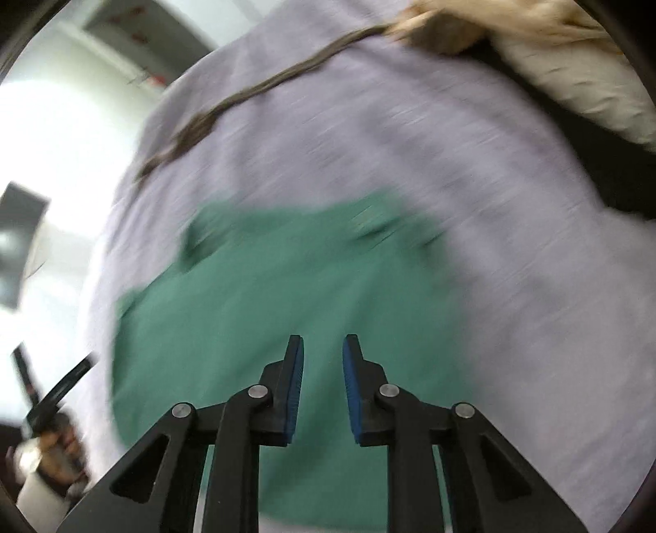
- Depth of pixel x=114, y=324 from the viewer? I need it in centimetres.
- About 38.2 cm.
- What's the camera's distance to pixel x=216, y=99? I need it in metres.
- About 0.415 m.
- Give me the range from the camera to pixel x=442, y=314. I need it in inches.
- About 6.5 in.
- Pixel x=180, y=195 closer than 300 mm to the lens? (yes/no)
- No.
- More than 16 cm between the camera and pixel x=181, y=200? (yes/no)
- Yes.
